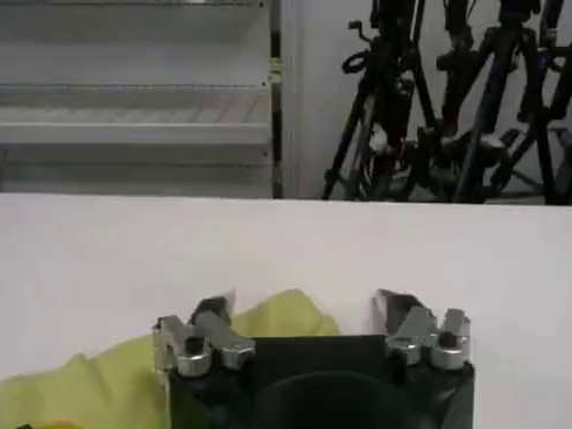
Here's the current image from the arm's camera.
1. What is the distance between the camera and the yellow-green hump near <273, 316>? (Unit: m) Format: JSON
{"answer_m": 0.214}
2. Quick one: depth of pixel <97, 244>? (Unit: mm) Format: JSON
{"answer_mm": 285}
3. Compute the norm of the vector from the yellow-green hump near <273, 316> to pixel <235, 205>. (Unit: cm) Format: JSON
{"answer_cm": 14.4}
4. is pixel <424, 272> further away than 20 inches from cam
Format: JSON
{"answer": false}
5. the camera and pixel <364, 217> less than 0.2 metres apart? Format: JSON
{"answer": false}
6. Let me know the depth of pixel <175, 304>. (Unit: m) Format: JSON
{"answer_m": 0.226}
